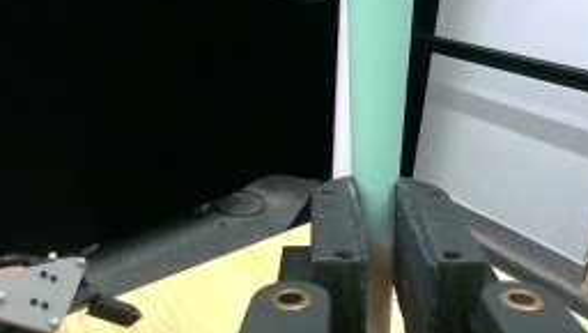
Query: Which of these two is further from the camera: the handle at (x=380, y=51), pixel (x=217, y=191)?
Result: pixel (x=217, y=191)
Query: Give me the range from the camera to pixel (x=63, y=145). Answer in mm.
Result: 1423mm
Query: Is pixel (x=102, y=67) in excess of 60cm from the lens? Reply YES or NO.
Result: YES
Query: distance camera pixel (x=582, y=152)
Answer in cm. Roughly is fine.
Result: 139cm
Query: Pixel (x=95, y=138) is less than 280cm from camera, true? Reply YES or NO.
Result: YES
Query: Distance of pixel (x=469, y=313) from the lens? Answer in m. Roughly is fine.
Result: 0.07m
